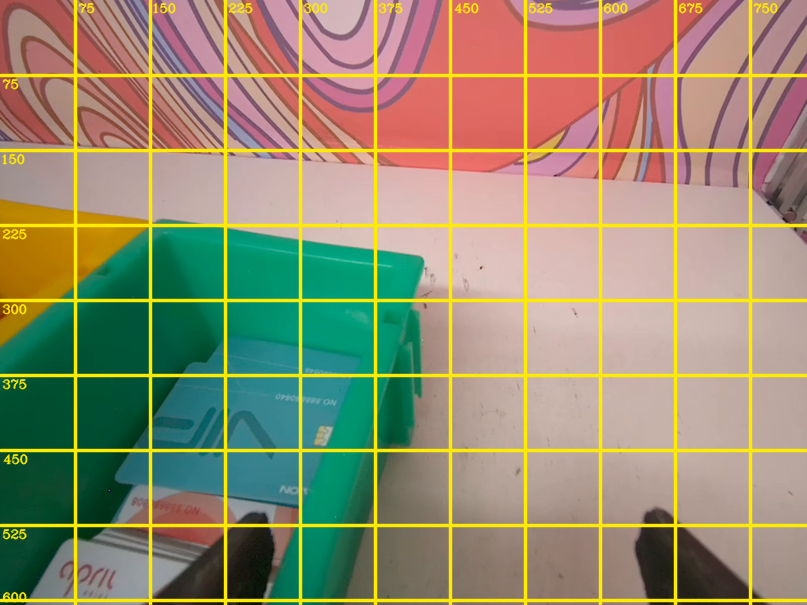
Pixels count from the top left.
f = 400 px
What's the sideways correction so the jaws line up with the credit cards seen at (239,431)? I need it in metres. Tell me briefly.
From here, 0.090m to the left.

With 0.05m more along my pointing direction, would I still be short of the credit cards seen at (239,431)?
Yes

